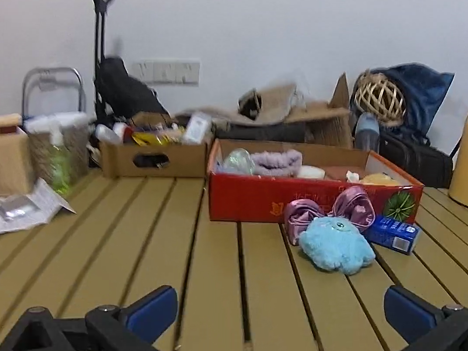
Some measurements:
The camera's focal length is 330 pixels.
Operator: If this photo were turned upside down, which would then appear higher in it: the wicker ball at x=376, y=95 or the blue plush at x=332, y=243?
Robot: the blue plush
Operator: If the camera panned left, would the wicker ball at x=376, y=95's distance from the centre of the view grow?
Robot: yes
